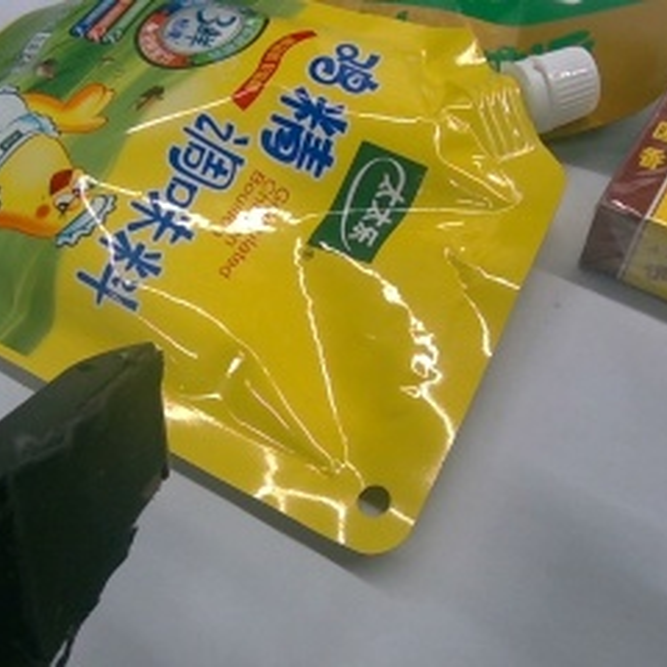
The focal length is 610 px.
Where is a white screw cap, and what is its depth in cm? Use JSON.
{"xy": [554, 73], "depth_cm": 16.2}
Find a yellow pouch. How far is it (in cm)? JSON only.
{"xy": [257, 234], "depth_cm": 15.5}
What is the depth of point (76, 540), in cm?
6.7
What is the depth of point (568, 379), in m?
0.144
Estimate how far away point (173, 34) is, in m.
0.187
